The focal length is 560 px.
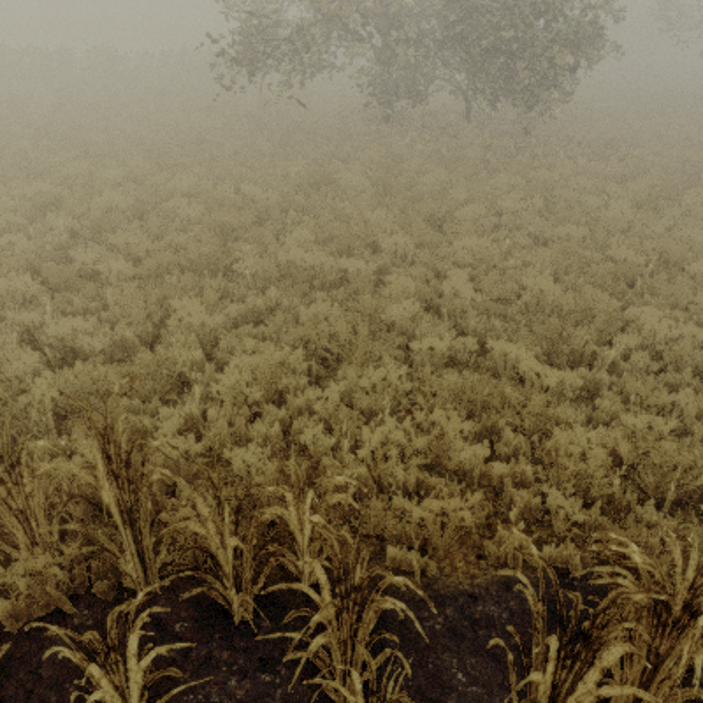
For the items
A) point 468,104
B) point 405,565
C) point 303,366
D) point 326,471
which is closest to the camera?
point 405,565

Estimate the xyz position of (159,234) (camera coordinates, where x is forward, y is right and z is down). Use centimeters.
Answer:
(1040, -344, -215)

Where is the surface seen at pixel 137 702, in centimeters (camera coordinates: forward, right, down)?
(351, -121, 201)

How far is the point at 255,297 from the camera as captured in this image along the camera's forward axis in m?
8.26

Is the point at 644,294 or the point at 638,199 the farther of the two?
the point at 638,199

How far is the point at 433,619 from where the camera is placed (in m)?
4.47

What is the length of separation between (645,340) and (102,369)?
6.93 m

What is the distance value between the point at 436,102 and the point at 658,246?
65.2 feet

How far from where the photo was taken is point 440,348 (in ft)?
22.8

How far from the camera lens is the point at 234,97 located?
25364mm

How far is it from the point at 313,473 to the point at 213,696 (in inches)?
83.6

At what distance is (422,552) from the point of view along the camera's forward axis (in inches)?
196

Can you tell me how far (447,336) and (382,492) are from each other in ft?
8.77

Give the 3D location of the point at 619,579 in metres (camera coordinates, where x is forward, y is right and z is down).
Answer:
(3.30, 1.59, 1.34)

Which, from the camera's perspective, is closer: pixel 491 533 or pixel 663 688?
pixel 663 688

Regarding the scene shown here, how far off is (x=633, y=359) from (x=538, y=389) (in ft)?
4.74

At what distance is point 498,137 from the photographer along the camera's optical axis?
709 inches

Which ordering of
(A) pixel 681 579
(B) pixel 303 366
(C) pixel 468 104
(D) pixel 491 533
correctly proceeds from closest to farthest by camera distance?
1. (A) pixel 681 579
2. (D) pixel 491 533
3. (B) pixel 303 366
4. (C) pixel 468 104

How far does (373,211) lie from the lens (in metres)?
12.0

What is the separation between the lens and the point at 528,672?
3.25m

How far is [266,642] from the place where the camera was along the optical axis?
14.3ft

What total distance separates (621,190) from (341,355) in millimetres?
9554
